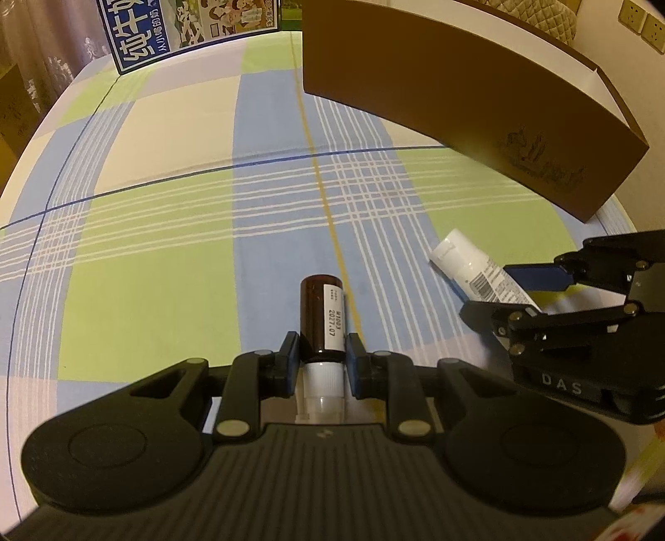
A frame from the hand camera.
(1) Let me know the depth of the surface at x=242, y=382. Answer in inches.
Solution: 3
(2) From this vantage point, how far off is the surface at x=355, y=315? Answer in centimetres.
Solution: 19
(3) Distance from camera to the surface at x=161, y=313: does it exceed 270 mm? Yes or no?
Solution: no
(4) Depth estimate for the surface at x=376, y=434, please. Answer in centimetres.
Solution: 6
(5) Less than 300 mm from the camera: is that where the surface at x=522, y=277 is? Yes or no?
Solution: yes
